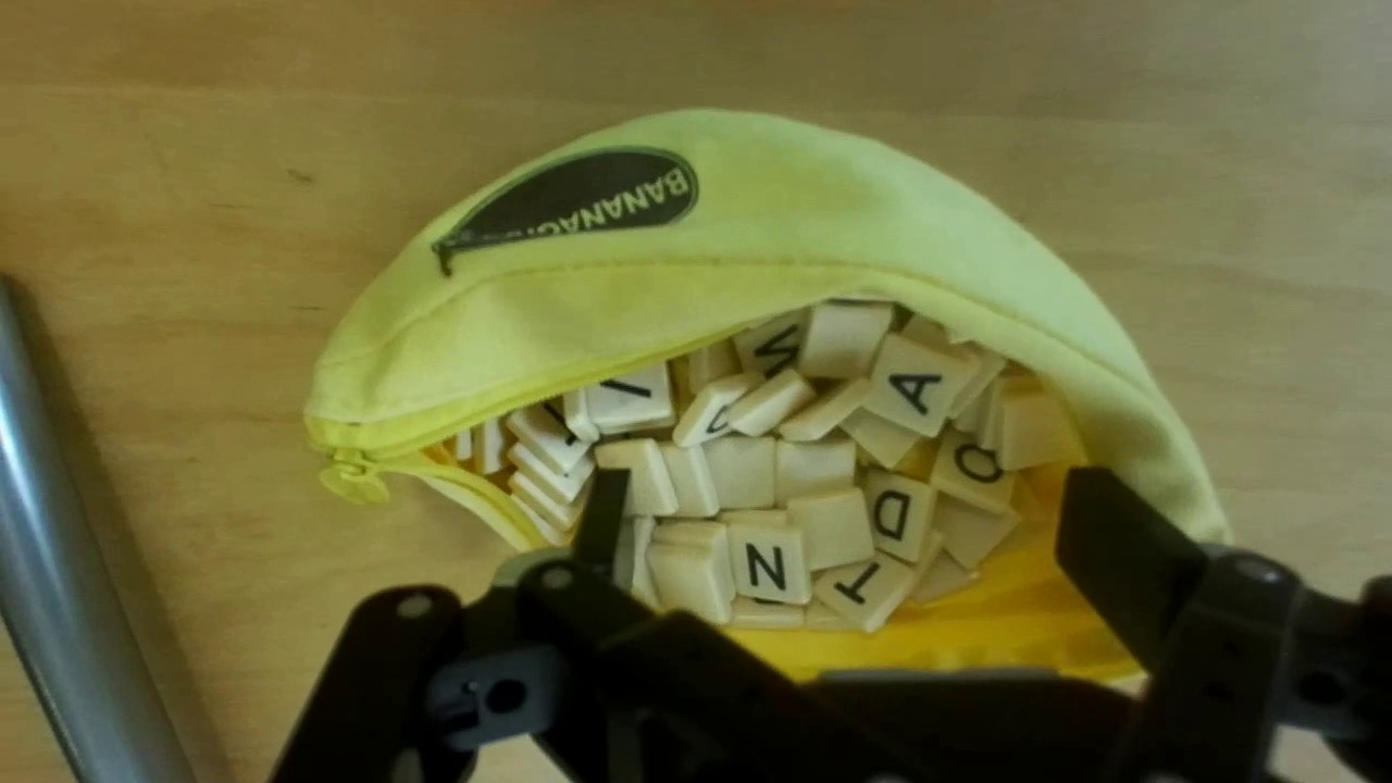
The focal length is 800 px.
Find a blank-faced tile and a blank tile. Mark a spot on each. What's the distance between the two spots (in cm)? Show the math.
Blank-faced tile: at (736, 455), depth ≈ 18.6 cm
Blank tile: at (813, 463), depth ≈ 18.7 cm
Gap across the image ≈ 1.8 cm
Depth gap = 18.7 − 18.6 = 0.1 cm
Distance = √(gap across the image² + depth gap²) = √(1.8² + 0.1²) = 1.8 cm
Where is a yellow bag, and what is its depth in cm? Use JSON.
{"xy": [698, 221], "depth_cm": 14.8}
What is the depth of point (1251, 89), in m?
0.174
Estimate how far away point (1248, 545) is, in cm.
20.6
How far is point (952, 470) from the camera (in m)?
0.185
